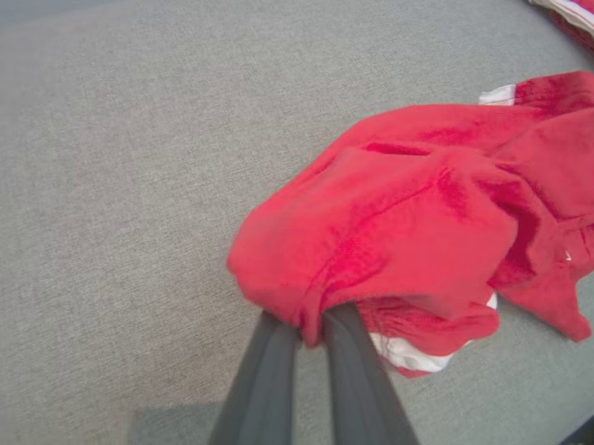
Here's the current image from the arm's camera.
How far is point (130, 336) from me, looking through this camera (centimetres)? 18.4 centimetres
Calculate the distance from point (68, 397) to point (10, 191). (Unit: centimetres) 13.6 centimetres
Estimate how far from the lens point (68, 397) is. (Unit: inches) 6.9 inches
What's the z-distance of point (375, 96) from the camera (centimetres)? 24.7 centimetres
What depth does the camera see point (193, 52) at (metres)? 0.255 metres
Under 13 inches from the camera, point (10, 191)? Yes
